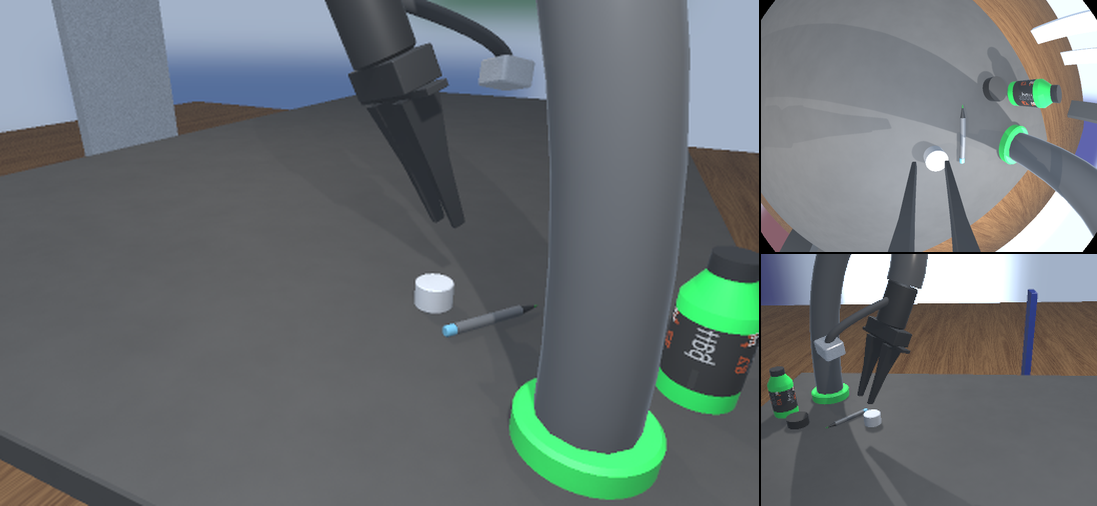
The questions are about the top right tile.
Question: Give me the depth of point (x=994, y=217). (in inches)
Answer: 50.2

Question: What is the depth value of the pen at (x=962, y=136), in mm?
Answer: 199

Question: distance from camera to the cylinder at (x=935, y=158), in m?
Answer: 0.180

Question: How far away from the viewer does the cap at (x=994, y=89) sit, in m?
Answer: 0.185

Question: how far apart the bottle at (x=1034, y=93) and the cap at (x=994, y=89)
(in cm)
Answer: 7.3

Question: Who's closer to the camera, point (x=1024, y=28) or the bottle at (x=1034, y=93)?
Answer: bottle at (x=1034, y=93)

